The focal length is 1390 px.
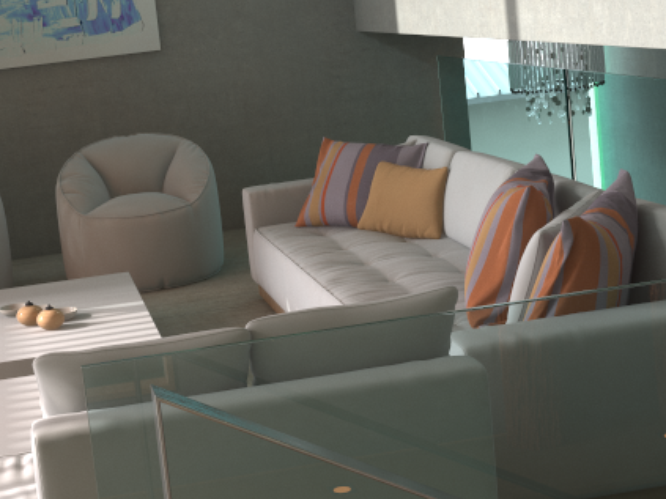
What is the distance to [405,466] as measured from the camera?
2565 millimetres

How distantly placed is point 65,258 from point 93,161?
0.64 metres

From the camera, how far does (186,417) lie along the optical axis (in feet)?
8.05

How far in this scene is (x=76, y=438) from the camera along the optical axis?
2832mm

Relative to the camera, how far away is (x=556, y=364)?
102 inches

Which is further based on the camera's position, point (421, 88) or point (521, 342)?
point (421, 88)

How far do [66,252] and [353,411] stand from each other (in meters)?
5.36

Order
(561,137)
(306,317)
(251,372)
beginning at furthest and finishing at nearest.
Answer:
(561,137) > (306,317) > (251,372)

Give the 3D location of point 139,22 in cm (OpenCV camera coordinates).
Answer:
(-123, -145, 876)

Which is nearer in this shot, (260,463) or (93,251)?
(260,463)

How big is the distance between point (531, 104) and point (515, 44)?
4.32ft

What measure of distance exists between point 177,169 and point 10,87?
153cm

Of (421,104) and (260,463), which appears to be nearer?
(260,463)

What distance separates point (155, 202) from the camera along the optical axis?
24.7 ft

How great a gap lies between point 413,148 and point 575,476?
4.04 meters

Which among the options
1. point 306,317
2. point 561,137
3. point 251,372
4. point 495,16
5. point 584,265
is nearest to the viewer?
point 251,372

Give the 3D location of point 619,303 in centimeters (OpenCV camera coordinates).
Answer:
(52, 10, 261)

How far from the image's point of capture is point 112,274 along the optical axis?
6.83 meters

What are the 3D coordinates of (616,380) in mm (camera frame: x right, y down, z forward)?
(516, 237, 2634)

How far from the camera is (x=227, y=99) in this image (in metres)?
9.02

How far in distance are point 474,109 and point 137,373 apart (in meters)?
6.45

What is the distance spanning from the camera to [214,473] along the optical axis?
2.48 meters

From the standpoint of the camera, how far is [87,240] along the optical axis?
749 centimetres
